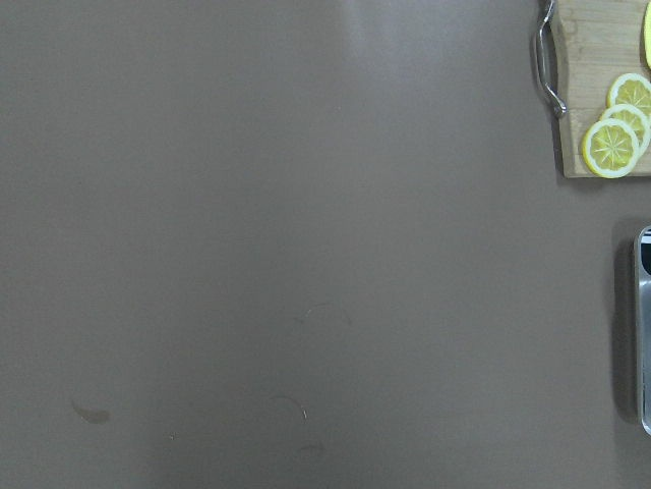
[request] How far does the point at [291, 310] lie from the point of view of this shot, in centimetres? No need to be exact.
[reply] About 41 cm
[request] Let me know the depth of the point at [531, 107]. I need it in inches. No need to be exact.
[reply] About 18 in
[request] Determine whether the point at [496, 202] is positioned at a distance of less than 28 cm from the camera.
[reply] No
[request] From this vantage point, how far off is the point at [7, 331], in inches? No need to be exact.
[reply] About 15 in
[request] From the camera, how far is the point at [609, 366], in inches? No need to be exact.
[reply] About 18 in
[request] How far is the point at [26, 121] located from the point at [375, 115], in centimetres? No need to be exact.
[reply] About 29 cm
